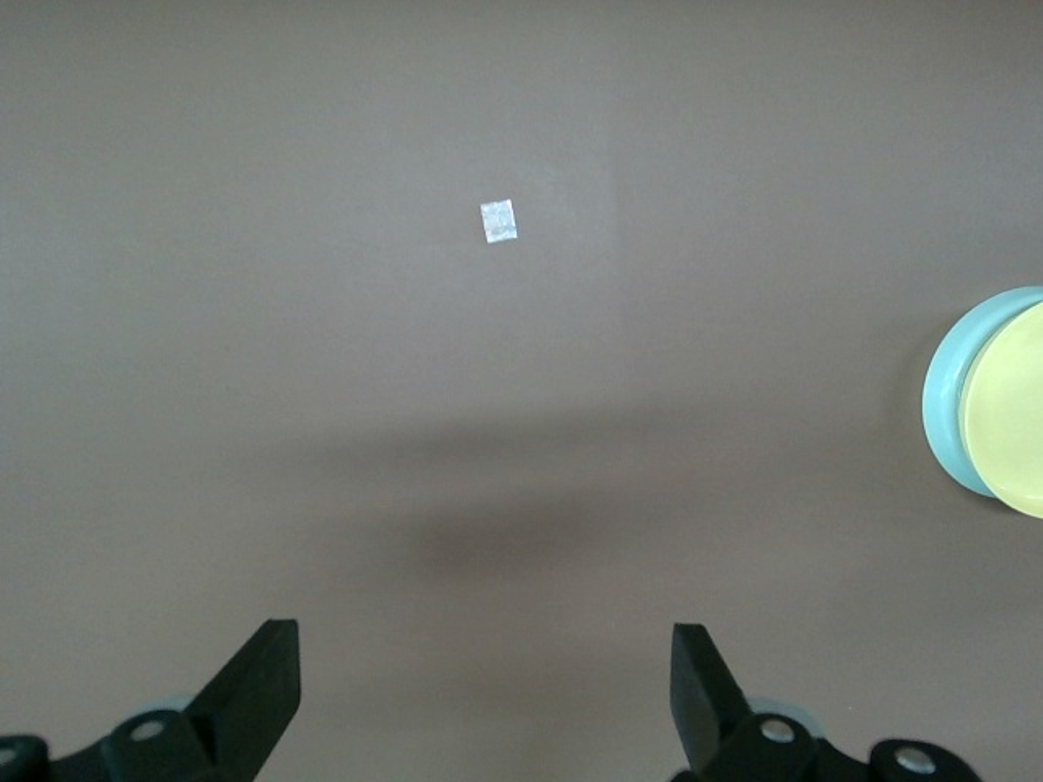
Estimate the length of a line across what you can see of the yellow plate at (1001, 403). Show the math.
Physical size: about 13.4 cm
Edge pixels: (1001, 329), (1001, 499)
Apparent size = 499 - 329 = 170 px
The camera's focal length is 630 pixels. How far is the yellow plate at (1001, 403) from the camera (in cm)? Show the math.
Depth = focal length * physical size / apparent size = 630 * 13.4 / 170 = 49.7 cm
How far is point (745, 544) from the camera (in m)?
0.534
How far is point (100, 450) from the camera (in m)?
0.501
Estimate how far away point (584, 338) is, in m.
0.503
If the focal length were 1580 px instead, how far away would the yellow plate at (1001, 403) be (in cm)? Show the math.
Depth = focal length * physical size / apparent size = 1580 * 13.4 / 170 = 124.5 cm
